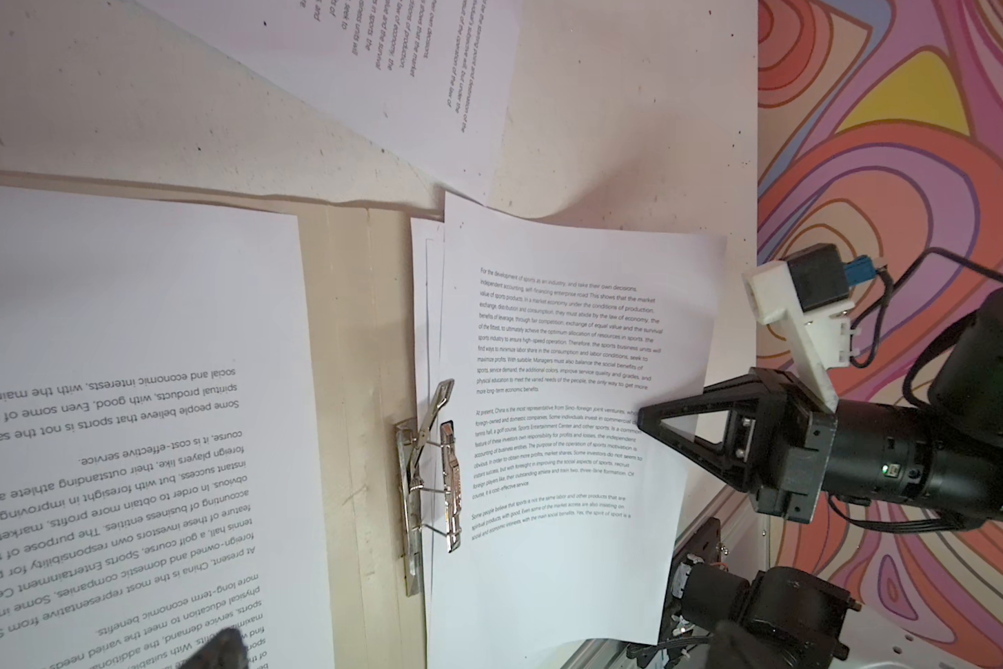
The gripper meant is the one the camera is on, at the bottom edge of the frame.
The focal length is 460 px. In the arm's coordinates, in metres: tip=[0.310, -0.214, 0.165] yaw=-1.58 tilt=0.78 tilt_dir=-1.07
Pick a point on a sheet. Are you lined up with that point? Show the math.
Sheet: at (65, 472)
Going straight down, the gripper lands at: (240, 486)
Error right in the image ≈ -0.058 m
Error up in the image ≈ 0.016 m
Image right, in the arm's axes = (cos(yaw), sin(yaw)) = (cos(-1.58), sin(-1.58)) = (-0.009, -1.000)
Image up, in the arm's axes = (-sin(yaw), cos(yaw)) = (1.000, -0.009)
Move = error right * image right + error up * image up = -0.058 * (-0.009, -1.000) + 0.016 * (1.000, -0.009) = (0.017, 0.058) m
Goal = tip + move = (0.310, -0.214) + (0.017, 0.058) = (0.327, -0.156) m
Distance to move = sqrt(0.017^2 + 0.058^2) = 0.060 m
Lined up (within 0.02 m)? 0.060 >= 0.02, so no
